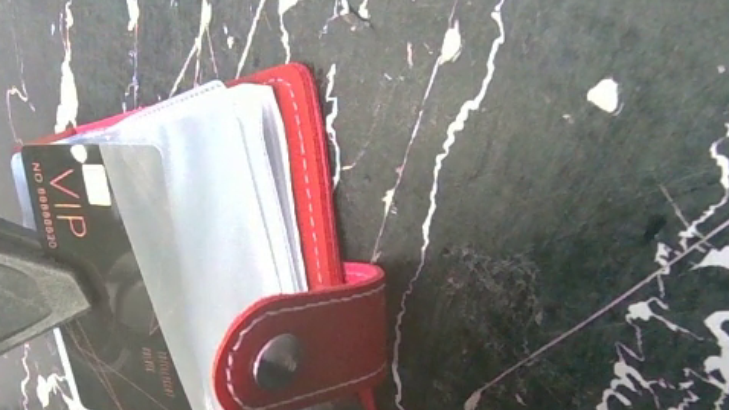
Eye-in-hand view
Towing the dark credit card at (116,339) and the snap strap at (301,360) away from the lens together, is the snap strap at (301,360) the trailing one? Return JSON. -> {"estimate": "yes"}
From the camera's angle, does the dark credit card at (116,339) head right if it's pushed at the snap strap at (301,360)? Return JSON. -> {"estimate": "yes"}
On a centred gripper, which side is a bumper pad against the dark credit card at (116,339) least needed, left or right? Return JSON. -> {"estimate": "right"}
